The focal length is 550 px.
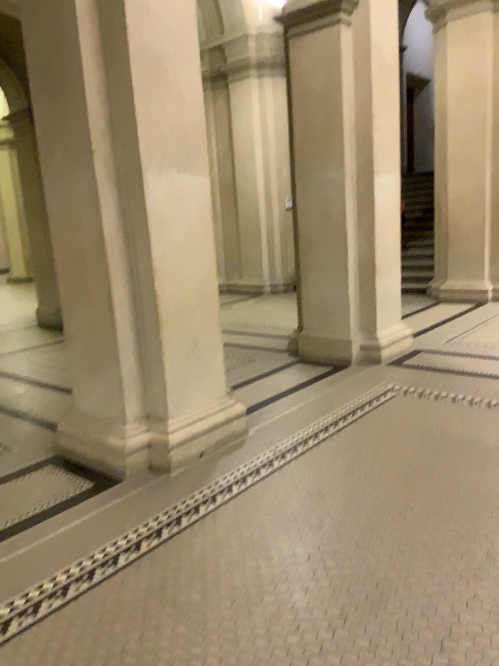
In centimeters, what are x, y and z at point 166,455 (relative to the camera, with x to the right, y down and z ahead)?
(-49, 77, 328)

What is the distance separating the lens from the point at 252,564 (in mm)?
2363

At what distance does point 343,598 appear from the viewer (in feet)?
6.91

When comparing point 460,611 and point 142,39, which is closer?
point 460,611

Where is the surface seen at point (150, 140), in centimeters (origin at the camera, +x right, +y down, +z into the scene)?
(-56, -105, 313)

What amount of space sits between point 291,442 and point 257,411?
0.67m

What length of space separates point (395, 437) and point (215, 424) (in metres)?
1.18

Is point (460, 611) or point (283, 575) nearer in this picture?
point (460, 611)

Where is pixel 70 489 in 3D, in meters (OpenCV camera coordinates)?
(-1.04, 0.95, 3.21)

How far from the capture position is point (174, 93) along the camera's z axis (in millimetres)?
3174

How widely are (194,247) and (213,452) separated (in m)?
1.31

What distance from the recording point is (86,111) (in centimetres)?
294

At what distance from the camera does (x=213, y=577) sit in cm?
229

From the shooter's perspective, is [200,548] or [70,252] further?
[70,252]

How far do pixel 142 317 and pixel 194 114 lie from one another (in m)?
1.23

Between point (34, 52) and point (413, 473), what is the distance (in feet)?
10.6

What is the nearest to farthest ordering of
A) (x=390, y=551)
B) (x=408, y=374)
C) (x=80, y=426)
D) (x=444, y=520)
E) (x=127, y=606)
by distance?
1. (x=127, y=606)
2. (x=390, y=551)
3. (x=444, y=520)
4. (x=80, y=426)
5. (x=408, y=374)

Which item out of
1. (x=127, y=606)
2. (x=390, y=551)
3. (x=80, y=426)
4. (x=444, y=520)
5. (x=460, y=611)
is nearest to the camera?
(x=460, y=611)

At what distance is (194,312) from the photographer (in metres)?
3.46

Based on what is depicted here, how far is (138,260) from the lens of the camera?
3.20 metres

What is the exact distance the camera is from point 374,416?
13.2 feet

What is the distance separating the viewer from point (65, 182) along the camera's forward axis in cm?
321

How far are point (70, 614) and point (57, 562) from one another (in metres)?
0.38
